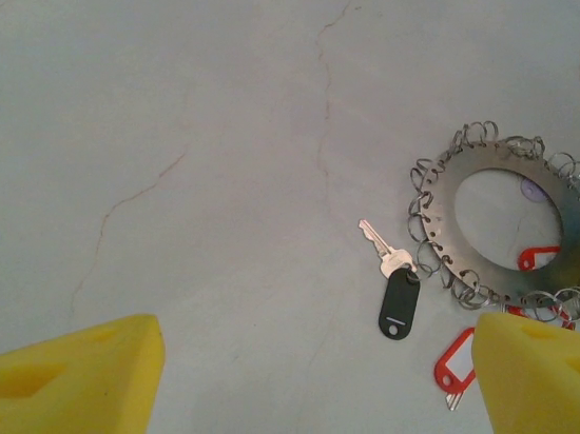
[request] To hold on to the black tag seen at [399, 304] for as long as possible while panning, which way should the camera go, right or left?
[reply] right
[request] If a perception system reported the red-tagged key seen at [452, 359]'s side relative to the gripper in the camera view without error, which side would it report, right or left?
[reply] right
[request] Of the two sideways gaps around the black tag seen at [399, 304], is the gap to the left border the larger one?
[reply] yes
